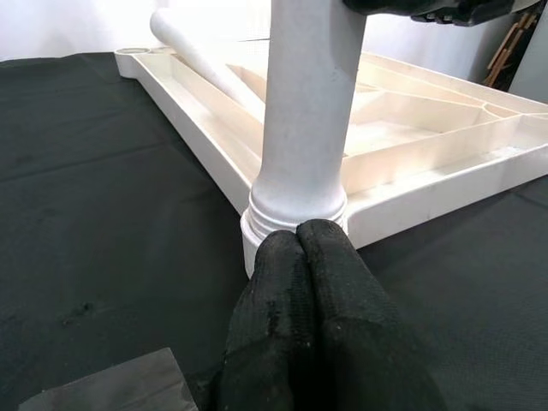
Relative to the camera, pixel [107, 273] sits at a depth of 7.0 inches.
The distance between the lens and pixel [187, 347] is 5.6 inches.
The actual distance between pixel [276, 20] and pixel [187, 347] is close to 4.9 inches.
Pixel [66, 258] appears at a camera distance of 7.3 inches.
Pixel [107, 273] lies at a distance from pixel [390, 169] of about 7.2 inches.
Of pixel [390, 169] and pixel [276, 20], the one with the larger depth is pixel [390, 169].
From where the picture was taken, pixel [176, 84] is about 16.1 inches away.
Seen from the camera, pixel [171, 175] lies at a depth of 10.2 inches.
